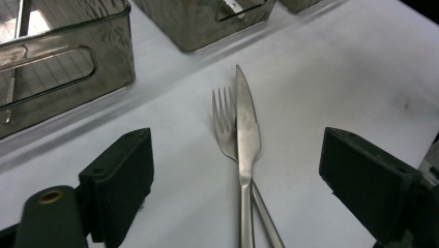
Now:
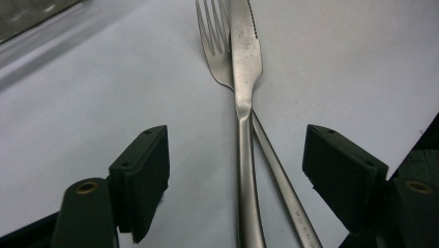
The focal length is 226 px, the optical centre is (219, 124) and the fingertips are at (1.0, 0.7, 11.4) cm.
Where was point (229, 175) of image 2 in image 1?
[230, 236]
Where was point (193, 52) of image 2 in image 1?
[206, 129]
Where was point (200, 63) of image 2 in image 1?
[211, 138]
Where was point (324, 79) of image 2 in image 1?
[310, 156]
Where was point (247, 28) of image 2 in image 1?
[249, 114]
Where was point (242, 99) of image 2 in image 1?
[244, 170]
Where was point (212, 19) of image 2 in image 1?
[223, 105]
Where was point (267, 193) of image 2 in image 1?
out of view
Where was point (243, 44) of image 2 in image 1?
[246, 126]
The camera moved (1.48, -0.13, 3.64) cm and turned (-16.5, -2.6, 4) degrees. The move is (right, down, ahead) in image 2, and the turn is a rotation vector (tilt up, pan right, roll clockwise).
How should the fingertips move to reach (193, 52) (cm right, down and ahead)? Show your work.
In image 1: (206, 129)
Lens distortion: small
With the camera's turn undone = (206, 129) rotated by (16.5, 2.6, -4) degrees = (214, 63)
Disparity in x = 214 - 193 = 21 px
Pixels from centre = 214 - 219 = -5 px
Depth = (focal length × move right - pixels from centre × move ahead) / disparity = (226 × 1.48 - (-5) × 3.64) / 21 = (334.48 - (-18.2)) / 21 = 352.68 / 21 = 16.8 cm
Right of the camera = (x - centre x) × depth / focal length = (193 - 219) × 16.8 / 226 = -1.9 cm
Down from the camera = (y - centre y) × depth / focal length = (52 - 124) × 16.8 / 226 = -5.4 cm
From the fingertips = (right, down, depth) - fingertips = (-1.9, -5.4, 16.8) - (1.0, 0.7, 11.4) = (-2.9, -6.1, 5.4) cm
Between the fingers? no
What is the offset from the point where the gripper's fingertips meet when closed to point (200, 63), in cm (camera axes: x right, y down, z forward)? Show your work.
In image 1: (211, 138)
Lens distortion: small
With the camera's turn undone = (211, 138) rotated by (16.5, 2.6, -4) degrees = (220, 72)
Disparity in x = 220 - 200 = 20 px
Pixels from centre = 220 - 219 = 1 px
Depth = (focal length × move right - pixels from centre × move ahead) / disparity = (226 × 1.48 - 1 × 3.64) / 20 = (334.48 - 3.64) / 20 = 330.84 / 20 = 16.5 cm
Right of the camera = (x - centre x) × depth / focal length = (200 - 219) × 16.5 / 226 = -1.4 cm
Down from the camera = (y - centre y) × depth / focal length = (63 - 124) × 16.5 / 226 = -4.5 cm
From the fingertips = (right, down, depth) - fingertips = (-1.4, -4.5, 16.5) - (1.0, 0.7, 11.4) = (-2.4, -5.2, 5.1) cm
Between the fingers? no
